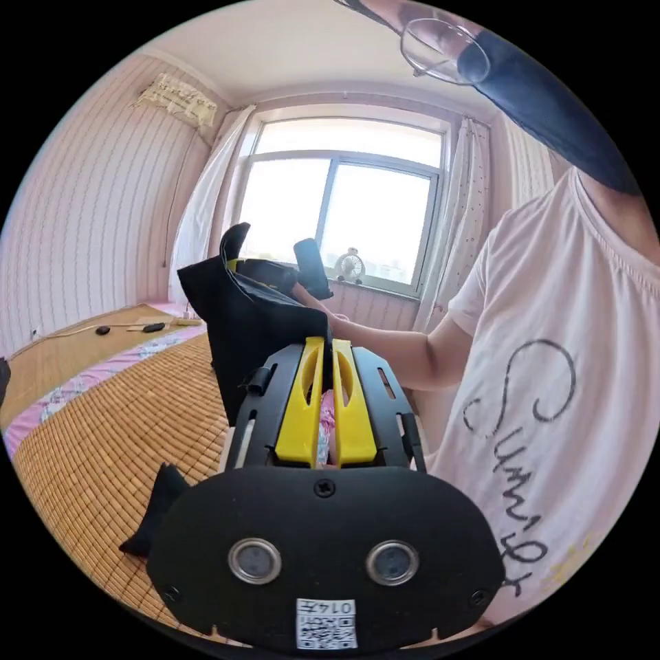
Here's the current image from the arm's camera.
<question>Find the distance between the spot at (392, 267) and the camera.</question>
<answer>Roughly 161.7 cm.</answer>
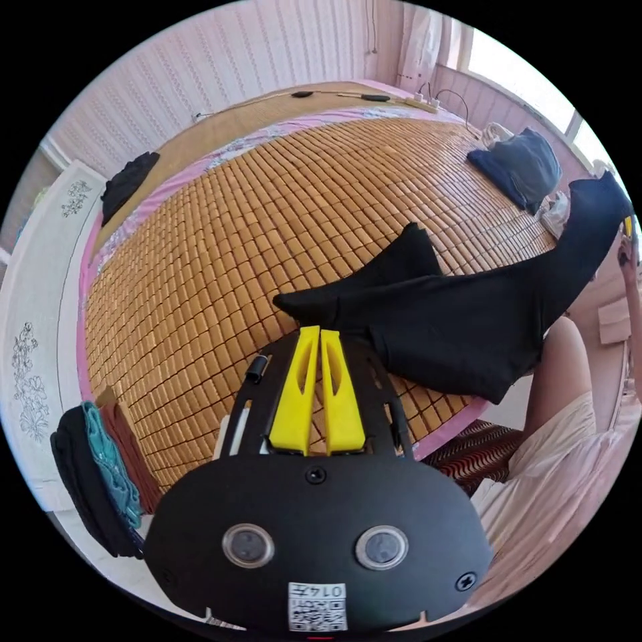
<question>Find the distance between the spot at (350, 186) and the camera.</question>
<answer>Roughly 33.6 cm.</answer>
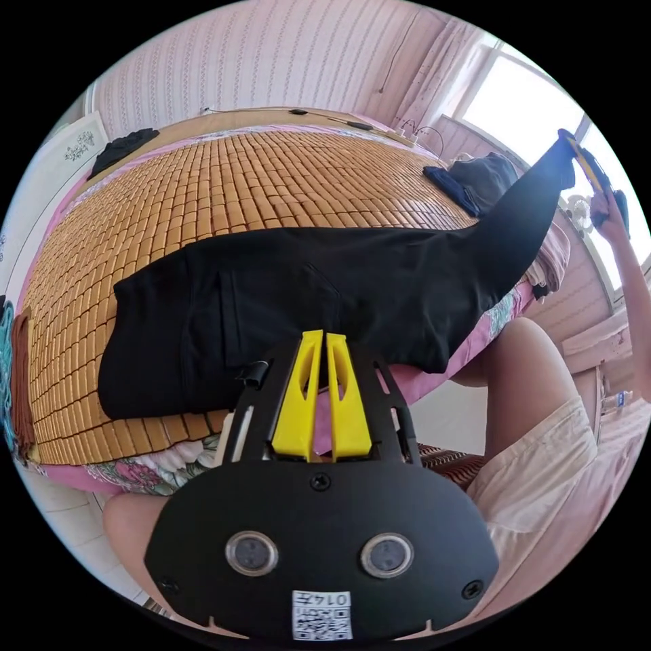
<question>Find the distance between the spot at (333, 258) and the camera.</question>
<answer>Roughly 22.1 cm.</answer>
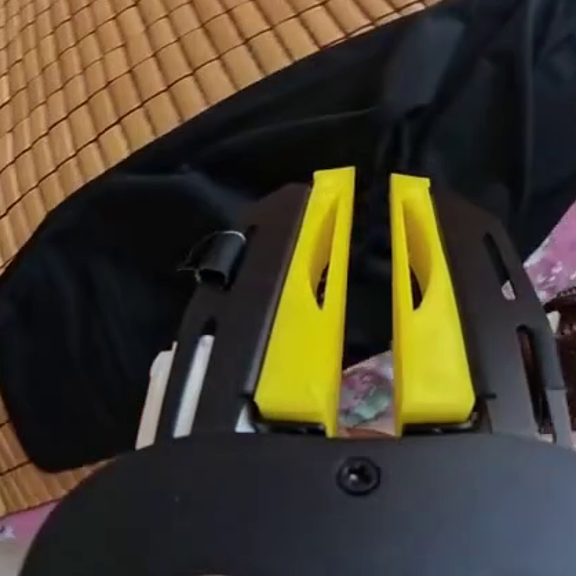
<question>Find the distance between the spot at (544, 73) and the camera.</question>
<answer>Roughly 21.6 cm.</answer>
